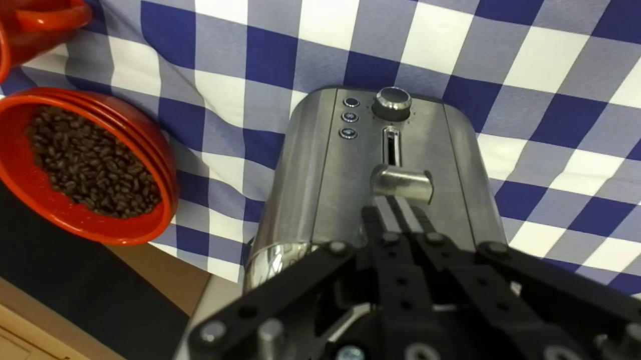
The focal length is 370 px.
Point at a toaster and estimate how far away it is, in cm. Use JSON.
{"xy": [351, 185], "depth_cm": 20.9}
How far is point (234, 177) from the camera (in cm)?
37.3
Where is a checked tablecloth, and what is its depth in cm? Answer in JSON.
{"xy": [436, 37], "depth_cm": 27.1}
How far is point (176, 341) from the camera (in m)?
0.851
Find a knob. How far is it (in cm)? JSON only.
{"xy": [393, 101], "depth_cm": 25.1}
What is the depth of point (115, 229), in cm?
37.0
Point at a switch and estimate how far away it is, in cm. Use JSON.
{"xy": [403, 184], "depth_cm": 17.9}
